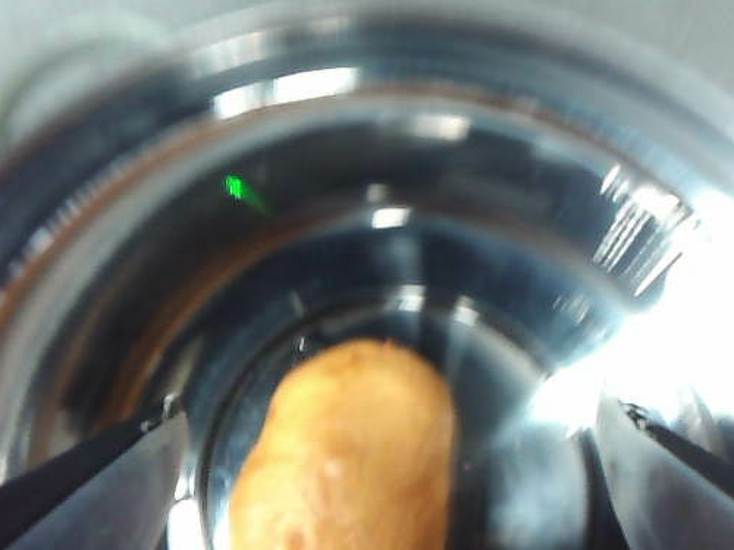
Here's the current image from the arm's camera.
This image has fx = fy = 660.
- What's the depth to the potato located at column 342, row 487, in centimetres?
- about 15.9 centimetres
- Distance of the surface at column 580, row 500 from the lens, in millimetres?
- about 219 millimetres
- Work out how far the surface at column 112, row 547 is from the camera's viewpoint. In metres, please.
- about 0.101 metres
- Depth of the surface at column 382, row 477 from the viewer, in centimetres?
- about 15.9 centimetres
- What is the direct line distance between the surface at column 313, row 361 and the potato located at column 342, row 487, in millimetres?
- about 40 millimetres
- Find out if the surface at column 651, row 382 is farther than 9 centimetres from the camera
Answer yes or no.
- yes
